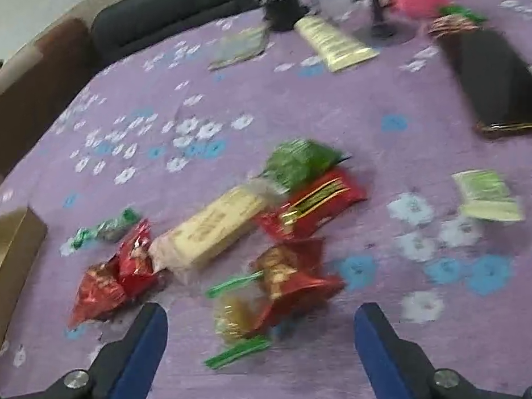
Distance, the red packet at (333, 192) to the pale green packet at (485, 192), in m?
0.091 metres.

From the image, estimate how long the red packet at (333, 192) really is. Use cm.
6.4 centimetres.

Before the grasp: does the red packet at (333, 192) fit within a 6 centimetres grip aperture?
Yep.

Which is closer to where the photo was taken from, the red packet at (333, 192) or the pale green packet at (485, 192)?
The pale green packet.

